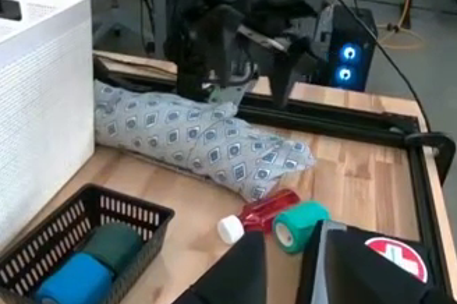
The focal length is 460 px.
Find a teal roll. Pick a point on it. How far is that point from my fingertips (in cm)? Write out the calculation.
Where the fingertips would meet: at (307, 256), depth ≈ 10.9 cm
Teal roll: at (297, 221), depth ≈ 49.7 cm
Ahead = object depth − fingertip depth = 49.7 − 10.9 = 38.8 cm
Right of the fingertips ≈ 2.7 cm
Down from the fingertips ≈ 2.7 cm
Total distance = √(ahead² + right² + down²) = √(38.8² + 2.7² + 2.7²) = 39.0 cm
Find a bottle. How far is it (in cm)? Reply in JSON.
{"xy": [259, 211], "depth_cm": 53.2}
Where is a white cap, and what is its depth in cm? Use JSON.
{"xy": [229, 228], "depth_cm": 50.4}
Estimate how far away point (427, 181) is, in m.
0.631
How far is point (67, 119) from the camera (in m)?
0.537
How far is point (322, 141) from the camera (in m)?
0.728
